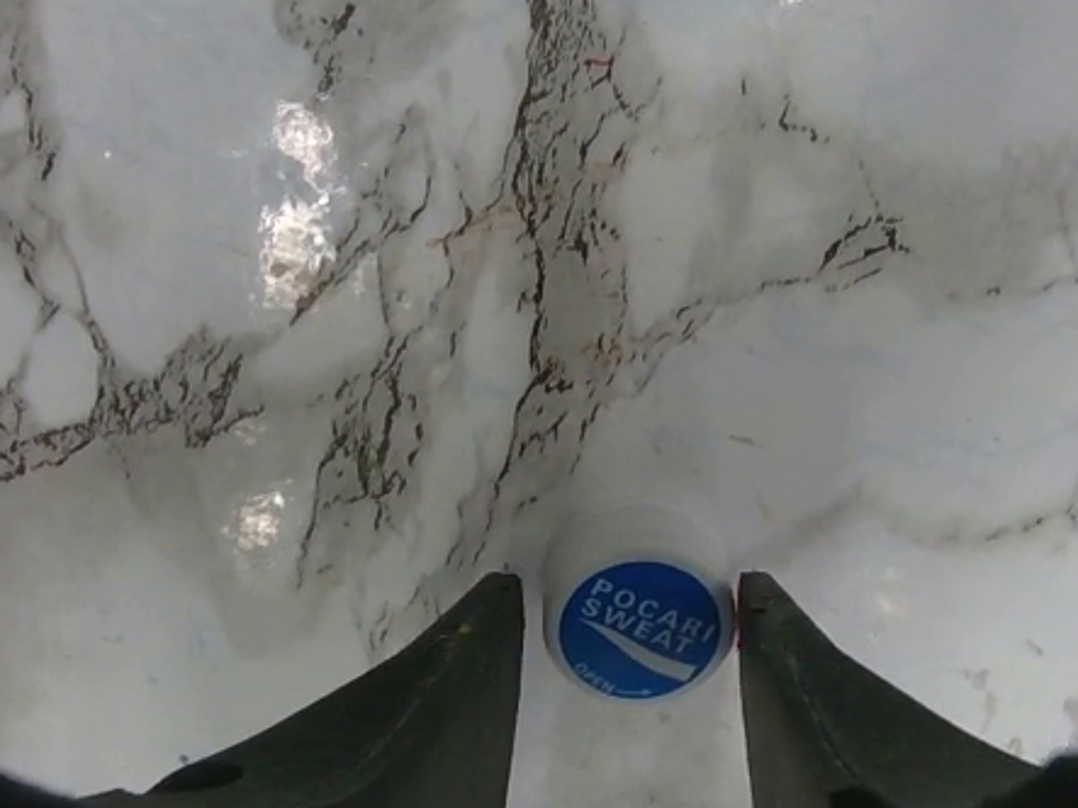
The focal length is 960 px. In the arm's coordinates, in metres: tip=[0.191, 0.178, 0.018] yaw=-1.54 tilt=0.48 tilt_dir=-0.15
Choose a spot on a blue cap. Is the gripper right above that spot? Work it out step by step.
Blue cap: pixel (636, 629)
Where the gripper would land: (626, 596)
Offset right in the picture: about 0.001 m
Offset up in the picture: about -0.001 m
Picture right, in the arm's axes = (cos(yaw), sin(yaw)) = (cos(-1.54), sin(-1.54)) = (0.031, -1.000)
Picture up, in the arm's axes = (-sin(yaw), cos(yaw)) = (1.000, 0.031)
Move = offset right * picture right + offset up * picture up = 0.001 * (0.031, -1.000) + (-0.001) * (1.000, 0.031) = (-0.001, -0.001) m
New position = tip + move = (0.191, 0.178) + (-0.001, -0.001) = (0.190, 0.177) m
Distance to move = sqrt((-0.001)^2 + (-0.001)^2) = 0.001 m
Lined up (within 0.02 m)? 0.001 < 0.02, so yes
